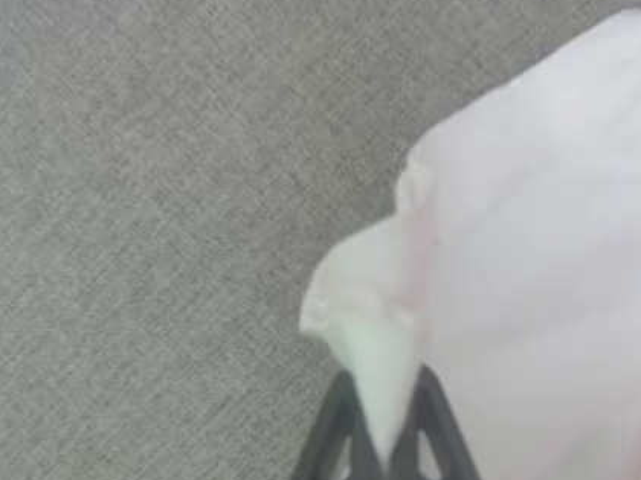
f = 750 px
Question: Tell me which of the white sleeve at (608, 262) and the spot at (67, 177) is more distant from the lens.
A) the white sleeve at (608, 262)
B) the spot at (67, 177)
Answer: B)

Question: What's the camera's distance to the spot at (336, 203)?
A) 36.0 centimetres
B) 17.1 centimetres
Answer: B)

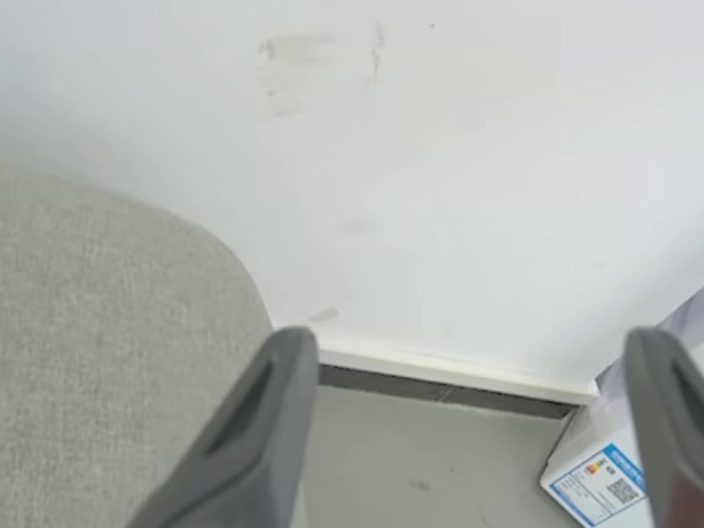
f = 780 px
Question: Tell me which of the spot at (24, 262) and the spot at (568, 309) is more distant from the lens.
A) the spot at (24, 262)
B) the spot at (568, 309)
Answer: B)

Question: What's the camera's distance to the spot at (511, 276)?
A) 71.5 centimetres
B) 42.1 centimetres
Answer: A)

